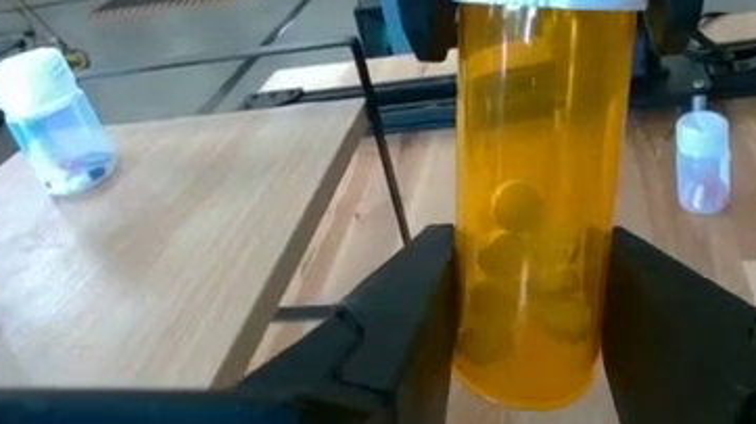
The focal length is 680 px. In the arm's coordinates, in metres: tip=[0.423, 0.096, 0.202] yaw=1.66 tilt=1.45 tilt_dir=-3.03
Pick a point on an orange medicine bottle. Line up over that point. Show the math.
Orange medicine bottle: pixel (531, 209)
Going straight down, the gripper lands at: (537, 259)
Gap right in the image: about 0.001 m
Gap up in the image: about -0.014 m (measured in the arm's xy plane; from this camera angle, the point appears above the landing spot)
Image right, in the arm's axes = (cos(yaw), sin(yaw)) = (cos(1.66), sin(1.66)) = (-0.089, 0.996)
Image up, in the arm's axes = (-sin(yaw), cos(yaw)) = (-0.996, -0.089)
Move = gap right * image right + gap up * image up = 0.001 * (-0.089, 0.996) + (-0.014) * (-0.996, -0.089) = (0.014, 0.002) m
New position = tip + move = (0.423, 0.096) + (0.014, 0.002) = (0.437, 0.098) m
Length of the move = sqrt(0.014^2 + 0.002^2) = 0.014 m
Lined up already (within 0.02 m)? 0.014 < 0.02, so yes
